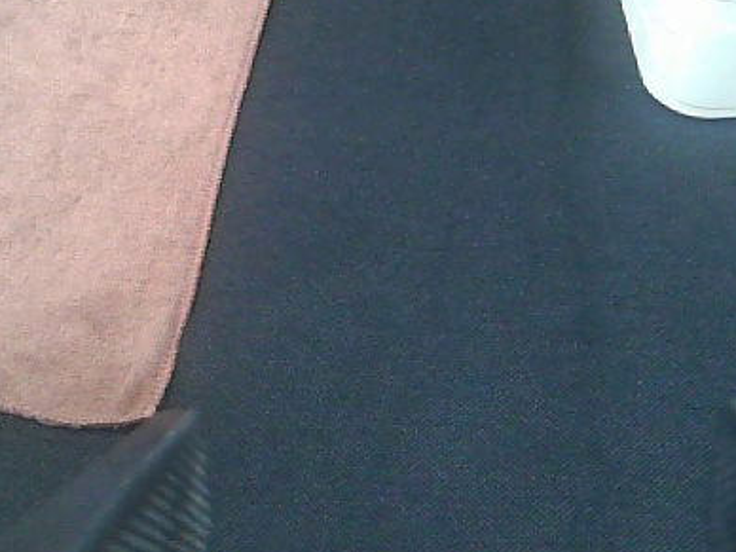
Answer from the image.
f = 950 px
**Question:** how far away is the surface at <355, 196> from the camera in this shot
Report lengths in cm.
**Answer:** 44.7 centimetres

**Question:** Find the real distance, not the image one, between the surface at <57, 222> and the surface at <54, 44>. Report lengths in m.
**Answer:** 0.127 metres

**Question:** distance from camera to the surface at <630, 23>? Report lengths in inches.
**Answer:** 19.4 inches

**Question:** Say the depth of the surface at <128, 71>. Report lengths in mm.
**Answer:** 508 millimetres

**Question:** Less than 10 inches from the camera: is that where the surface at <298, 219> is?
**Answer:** nope

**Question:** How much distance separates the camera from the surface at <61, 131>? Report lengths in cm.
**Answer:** 48.5 centimetres

